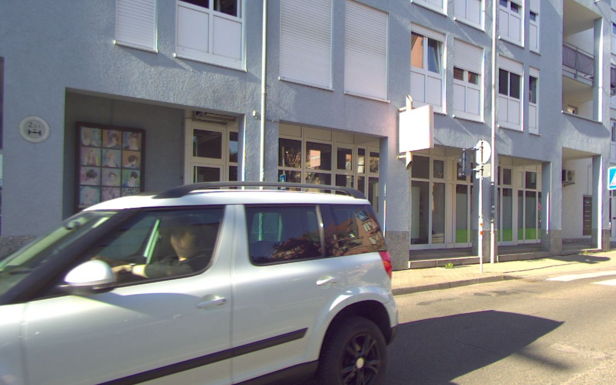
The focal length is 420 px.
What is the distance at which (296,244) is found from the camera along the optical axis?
10.0ft

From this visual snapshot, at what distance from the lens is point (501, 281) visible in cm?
1009

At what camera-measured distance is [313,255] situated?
3.14 meters

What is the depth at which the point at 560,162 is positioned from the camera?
19.2m

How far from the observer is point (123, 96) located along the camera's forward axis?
301 inches

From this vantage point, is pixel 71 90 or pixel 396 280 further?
pixel 71 90

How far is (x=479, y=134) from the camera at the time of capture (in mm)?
13071

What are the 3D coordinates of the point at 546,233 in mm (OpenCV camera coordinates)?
(8733, 1450, 15161)

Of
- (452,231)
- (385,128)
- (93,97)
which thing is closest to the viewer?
(93,97)

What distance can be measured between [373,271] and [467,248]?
11960mm

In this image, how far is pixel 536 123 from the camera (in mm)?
14941

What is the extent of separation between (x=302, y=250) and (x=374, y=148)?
10.1 m

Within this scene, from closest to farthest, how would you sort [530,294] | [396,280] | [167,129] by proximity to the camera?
1. [396,280]
2. [530,294]
3. [167,129]

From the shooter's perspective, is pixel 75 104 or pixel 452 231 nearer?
pixel 75 104

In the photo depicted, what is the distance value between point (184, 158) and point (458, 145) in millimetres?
7847

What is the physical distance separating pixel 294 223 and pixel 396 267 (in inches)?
41.4

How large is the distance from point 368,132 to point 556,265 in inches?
295

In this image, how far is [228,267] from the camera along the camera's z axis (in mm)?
3181

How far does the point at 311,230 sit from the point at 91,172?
283 inches

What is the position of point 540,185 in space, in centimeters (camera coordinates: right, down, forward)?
(860, -23, 1538)

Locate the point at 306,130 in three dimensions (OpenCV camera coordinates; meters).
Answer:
(-0.04, -1.60, 11.47)

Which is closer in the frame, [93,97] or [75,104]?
[93,97]

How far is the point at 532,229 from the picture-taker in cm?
1801
